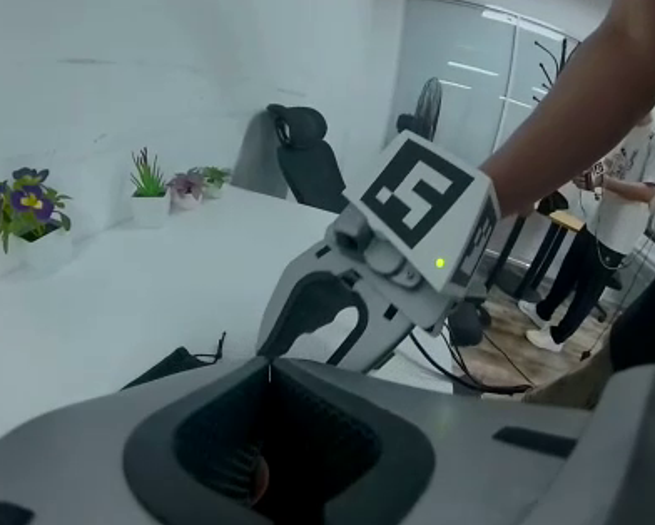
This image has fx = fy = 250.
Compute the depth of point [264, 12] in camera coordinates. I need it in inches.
Close to 21.2 in.

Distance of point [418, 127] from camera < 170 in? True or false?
true

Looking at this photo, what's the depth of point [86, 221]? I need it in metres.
Point [86, 221] sits about 0.313 m away.

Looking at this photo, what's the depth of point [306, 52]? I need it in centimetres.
I'd estimate 87.1 cm.

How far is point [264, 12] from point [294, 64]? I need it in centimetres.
Roughly 28.7 cm in a straight line.

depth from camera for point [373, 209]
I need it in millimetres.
That's 161 mm.

